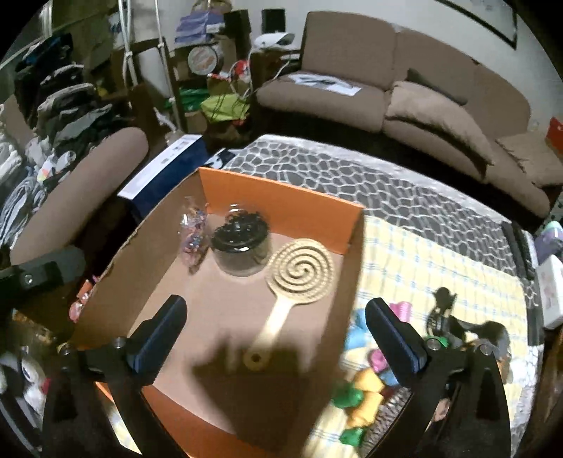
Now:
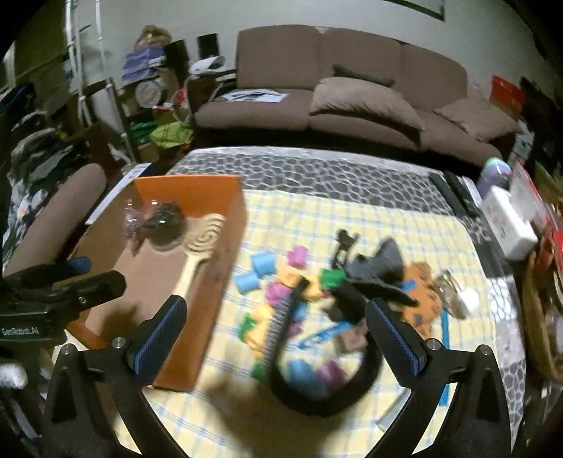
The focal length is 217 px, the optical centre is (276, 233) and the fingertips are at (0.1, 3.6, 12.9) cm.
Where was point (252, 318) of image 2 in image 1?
[356, 387]
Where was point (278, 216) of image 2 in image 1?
[381, 254]
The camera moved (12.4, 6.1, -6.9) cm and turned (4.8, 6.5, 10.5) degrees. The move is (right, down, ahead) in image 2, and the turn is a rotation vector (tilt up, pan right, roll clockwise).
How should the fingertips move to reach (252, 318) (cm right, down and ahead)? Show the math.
In image 1: (356, 387)
Lens distortion: too large to triangulate
Estimated depth: about 24.3 cm
Right of the camera: about -2.8 cm
Down from the camera: about 10.0 cm
Offset = (right, down, depth) - fingertips = (-2.8, 10.0, 24.3) - (0.1, 3.6, 12.9) = (-2.9, 6.4, 11.4) cm
Between the fingers? no
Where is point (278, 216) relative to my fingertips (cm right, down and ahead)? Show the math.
In image 1: (381, 254)
Lens distortion: too large to triangulate
Estimated depth: about 38.2 cm
Right of the camera = (x - centre x) * depth / focal length = (278 - 276) * 38.2 / 217 = 0.4 cm
Down from the camera = (y - centre y) * depth / focal length = (216 - 233) * 38.2 / 217 = -3.0 cm
Offset = (right, down, depth) - fingertips = (0.4, -3.0, 38.2) - (0.1, 3.6, 12.9) = (0.3, -6.6, 25.3) cm
Between the fingers? no
